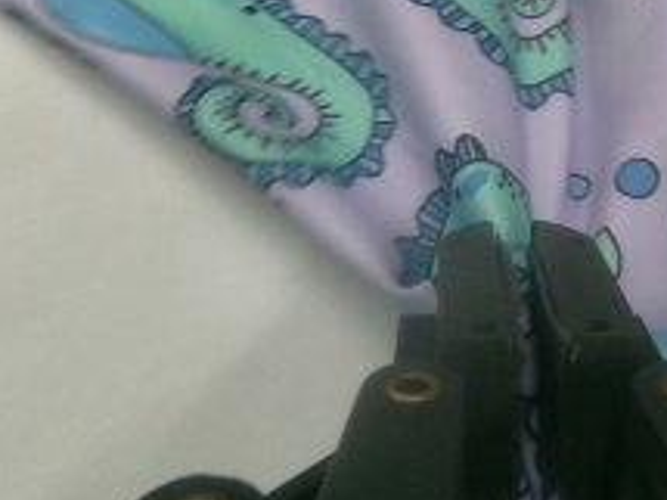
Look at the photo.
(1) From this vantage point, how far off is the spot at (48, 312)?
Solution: roughly 0.125 metres
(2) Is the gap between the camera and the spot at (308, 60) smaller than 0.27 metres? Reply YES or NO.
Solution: YES
